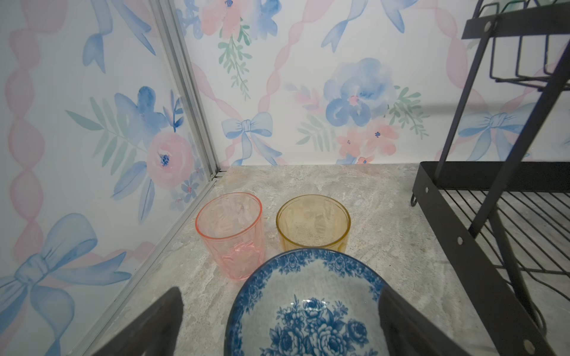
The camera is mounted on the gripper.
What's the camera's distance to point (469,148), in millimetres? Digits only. 465
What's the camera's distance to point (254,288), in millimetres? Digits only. 156
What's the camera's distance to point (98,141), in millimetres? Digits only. 304
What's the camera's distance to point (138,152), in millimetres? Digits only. 372
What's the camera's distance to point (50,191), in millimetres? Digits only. 248
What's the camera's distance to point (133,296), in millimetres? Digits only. 273
